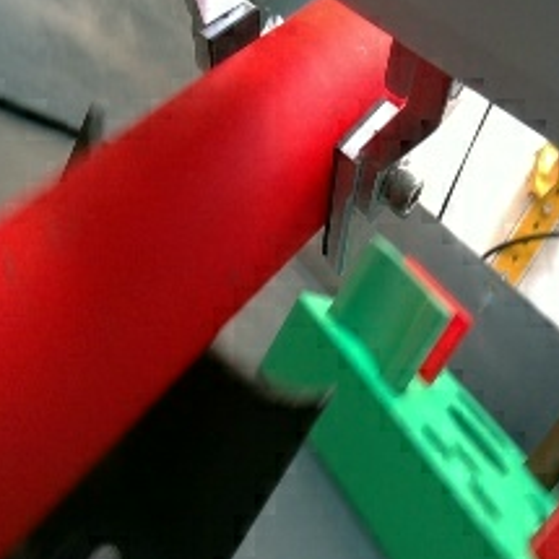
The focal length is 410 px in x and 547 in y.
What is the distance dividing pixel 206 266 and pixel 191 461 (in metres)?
0.054

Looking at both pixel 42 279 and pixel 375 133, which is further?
pixel 375 133

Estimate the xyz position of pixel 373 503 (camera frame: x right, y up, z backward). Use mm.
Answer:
(53, -95, -233)

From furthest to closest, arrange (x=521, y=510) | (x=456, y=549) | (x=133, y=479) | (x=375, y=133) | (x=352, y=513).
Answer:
(x=521, y=510)
(x=352, y=513)
(x=456, y=549)
(x=133, y=479)
(x=375, y=133)

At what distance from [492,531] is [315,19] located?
19.9cm

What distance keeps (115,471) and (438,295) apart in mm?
206

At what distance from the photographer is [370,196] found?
112mm

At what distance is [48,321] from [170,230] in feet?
0.099

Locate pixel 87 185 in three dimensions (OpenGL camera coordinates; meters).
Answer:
(-0.046, 0.017, -0.095)

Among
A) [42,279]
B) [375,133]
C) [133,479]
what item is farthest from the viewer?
[133,479]

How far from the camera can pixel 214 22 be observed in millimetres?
132

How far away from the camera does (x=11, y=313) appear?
8.4 centimetres

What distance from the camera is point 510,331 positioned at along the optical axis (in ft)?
1.581

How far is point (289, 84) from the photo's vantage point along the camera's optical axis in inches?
4.39

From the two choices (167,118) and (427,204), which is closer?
(167,118)

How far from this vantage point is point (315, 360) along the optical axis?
26.0 centimetres

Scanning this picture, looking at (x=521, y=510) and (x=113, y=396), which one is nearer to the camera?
(x=113, y=396)

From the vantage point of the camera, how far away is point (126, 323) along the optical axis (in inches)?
3.60

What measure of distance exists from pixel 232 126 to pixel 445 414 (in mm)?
263

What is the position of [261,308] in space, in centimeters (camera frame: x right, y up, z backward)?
(-1.6, -1.9, -36.3)

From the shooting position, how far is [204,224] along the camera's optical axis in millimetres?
99

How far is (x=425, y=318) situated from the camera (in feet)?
0.807

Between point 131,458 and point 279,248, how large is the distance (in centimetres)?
7.7
